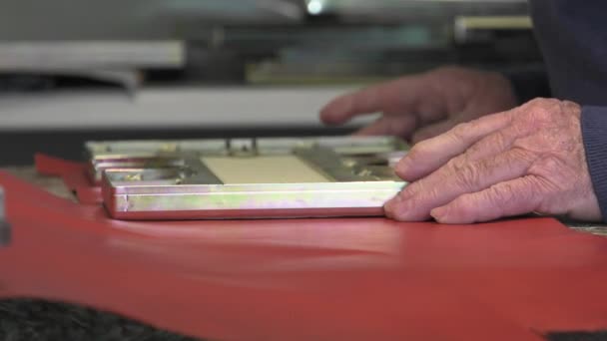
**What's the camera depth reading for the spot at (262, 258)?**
898 millimeters

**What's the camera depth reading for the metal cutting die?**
1033 millimeters

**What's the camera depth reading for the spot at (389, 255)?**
913 millimeters

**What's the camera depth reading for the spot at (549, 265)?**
907 millimeters

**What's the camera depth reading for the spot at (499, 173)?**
1025 millimeters

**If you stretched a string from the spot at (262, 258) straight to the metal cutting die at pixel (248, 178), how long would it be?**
142 millimeters

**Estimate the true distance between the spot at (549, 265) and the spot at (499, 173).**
129 millimeters

